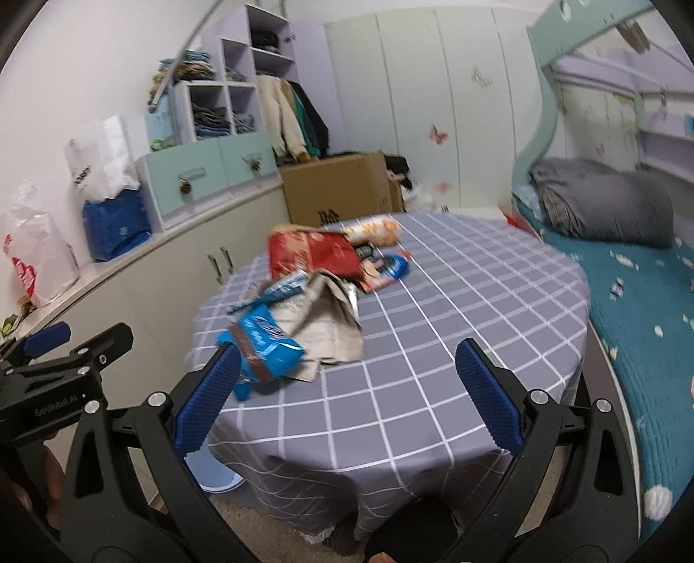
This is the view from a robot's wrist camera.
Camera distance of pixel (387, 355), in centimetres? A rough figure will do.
around 24 centimetres
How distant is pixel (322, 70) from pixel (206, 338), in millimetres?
around 1853 millimetres
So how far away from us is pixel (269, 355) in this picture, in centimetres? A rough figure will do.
around 21 centimetres
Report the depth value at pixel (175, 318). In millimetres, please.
around 744 millimetres
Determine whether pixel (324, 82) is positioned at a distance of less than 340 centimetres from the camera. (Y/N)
Y
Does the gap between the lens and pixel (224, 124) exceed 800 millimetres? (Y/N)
Y
